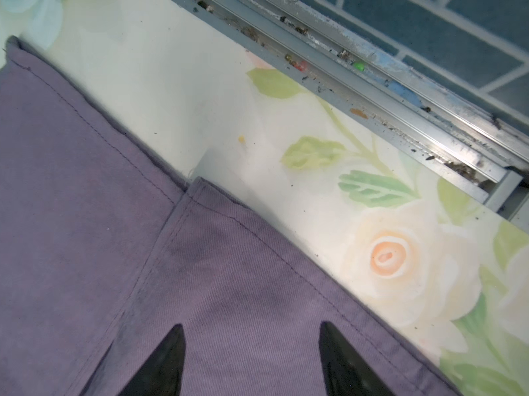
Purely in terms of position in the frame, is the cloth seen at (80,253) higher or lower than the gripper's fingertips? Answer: Higher.
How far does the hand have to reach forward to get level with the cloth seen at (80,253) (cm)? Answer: About 8.5 cm.
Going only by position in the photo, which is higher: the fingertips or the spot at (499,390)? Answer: The fingertips.
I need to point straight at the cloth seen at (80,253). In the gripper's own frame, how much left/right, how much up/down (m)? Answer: Left: 0.140 m, down: 0.030 m.
